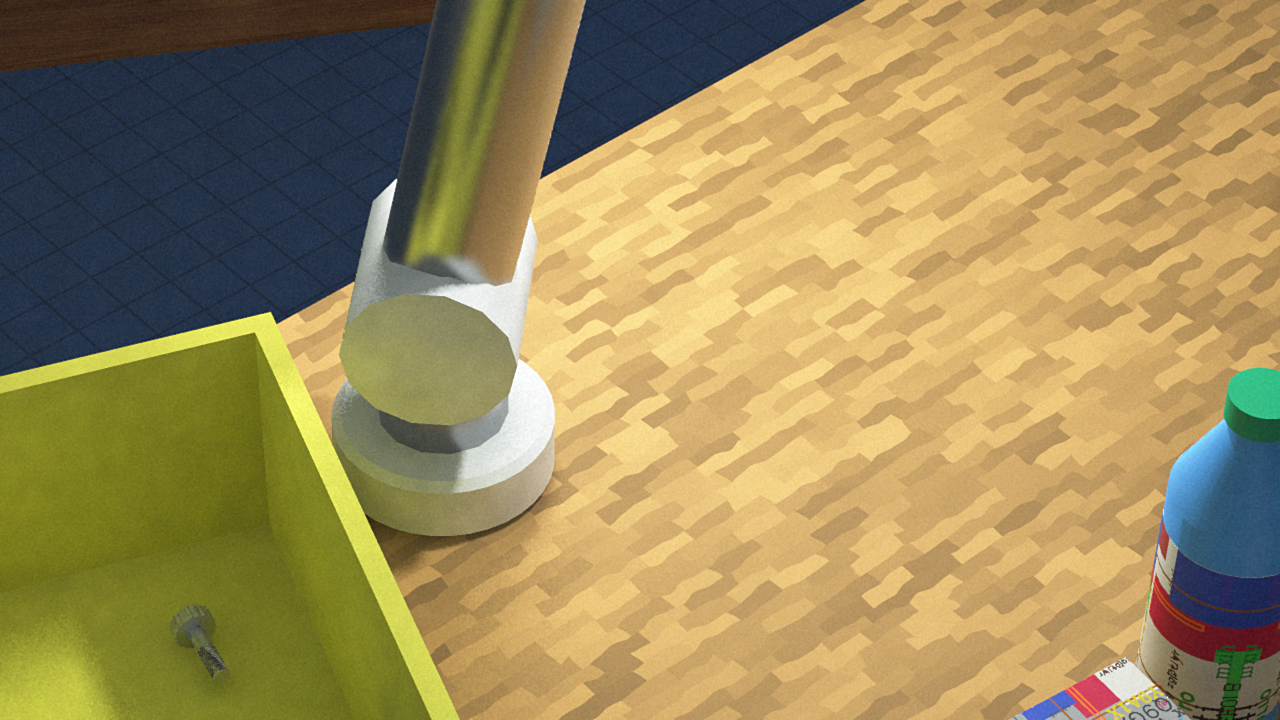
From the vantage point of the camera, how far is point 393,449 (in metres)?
1.537

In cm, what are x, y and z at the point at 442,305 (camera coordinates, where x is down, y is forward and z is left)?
(-2.3, 145.7, 8.4)

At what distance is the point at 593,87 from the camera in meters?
3.237

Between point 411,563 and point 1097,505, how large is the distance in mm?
316

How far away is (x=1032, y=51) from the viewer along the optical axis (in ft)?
5.970

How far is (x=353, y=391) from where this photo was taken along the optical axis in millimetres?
1564

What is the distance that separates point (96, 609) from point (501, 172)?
0.897ft

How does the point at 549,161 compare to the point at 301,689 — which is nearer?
the point at 301,689

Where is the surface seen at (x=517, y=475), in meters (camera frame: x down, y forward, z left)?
(0.052, 1.534, 0.055)

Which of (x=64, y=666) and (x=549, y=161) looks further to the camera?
(x=549, y=161)

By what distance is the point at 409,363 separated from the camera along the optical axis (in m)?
1.482

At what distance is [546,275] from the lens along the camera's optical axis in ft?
5.508

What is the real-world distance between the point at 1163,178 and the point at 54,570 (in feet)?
1.982

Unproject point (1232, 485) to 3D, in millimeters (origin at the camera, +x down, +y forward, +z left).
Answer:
(50, 1371, -238)

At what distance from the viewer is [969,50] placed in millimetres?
1819

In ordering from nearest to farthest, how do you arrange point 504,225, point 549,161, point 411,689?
point 411,689, point 504,225, point 549,161

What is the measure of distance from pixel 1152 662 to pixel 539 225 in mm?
419

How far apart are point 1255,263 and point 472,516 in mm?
430

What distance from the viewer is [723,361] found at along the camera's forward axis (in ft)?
5.367

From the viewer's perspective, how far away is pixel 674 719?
57.81 inches

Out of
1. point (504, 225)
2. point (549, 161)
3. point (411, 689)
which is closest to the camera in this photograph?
point (411, 689)

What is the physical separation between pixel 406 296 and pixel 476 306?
0.099 feet
